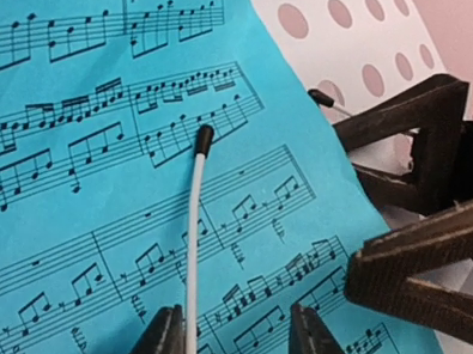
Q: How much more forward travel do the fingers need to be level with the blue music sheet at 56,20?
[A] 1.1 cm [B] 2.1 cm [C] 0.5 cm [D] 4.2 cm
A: [D] 4.2 cm
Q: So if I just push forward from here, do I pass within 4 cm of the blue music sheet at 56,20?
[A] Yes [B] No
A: [B] No
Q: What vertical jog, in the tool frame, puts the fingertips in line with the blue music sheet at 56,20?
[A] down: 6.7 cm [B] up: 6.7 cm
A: [B] up: 6.7 cm
